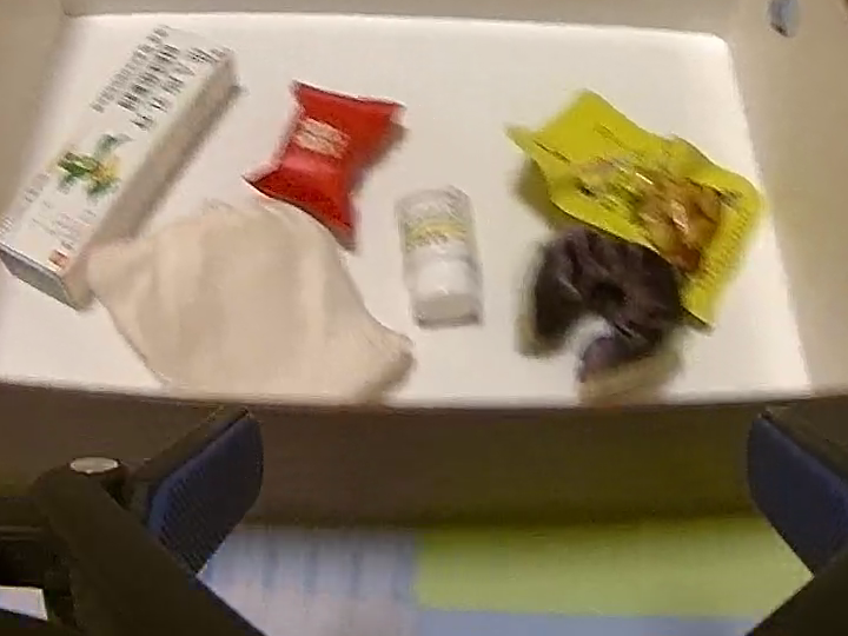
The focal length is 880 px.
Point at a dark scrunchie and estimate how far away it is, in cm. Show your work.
Position in the image: (605, 303)
Edge pixels: (531, 283), (677, 337)
Apparent size = √((677 − 531)² + (337 − 283)²) = 156 px
Real size ≈ 5.5 cm
Distance from the camera = focal length × real size ÷ apparent size = 880 × 5.5 ÷ 156 = 31.0 cm
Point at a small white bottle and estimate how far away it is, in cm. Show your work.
Position in the image: (441, 256)
Edge pixels: (433, 189), (447, 327)
Apparent size = √((447 − 433)² + (327 − 189)²) = 139 px
Real size ≈ 5.2 cm
Distance from the camera = focal length × real size ÷ apparent size = 880 × 5.2 ÷ 139 = 32.9 cm
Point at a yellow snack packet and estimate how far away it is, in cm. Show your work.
Position in the image: (635, 191)
Edge pixels: (553, 115), (736, 267)
Apparent size = √((736 − 553)² + (267 − 115)²) = 238 px
Real size ≈ 10.3 cm
Distance from the camera = focal length × real size ÷ apparent size = 880 × 10.3 ÷ 238 = 38.1 cm
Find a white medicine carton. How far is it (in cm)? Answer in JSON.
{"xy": [117, 167], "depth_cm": 31.8}
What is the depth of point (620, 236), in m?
0.331
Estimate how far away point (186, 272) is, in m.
0.266
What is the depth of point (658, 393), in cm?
32.0
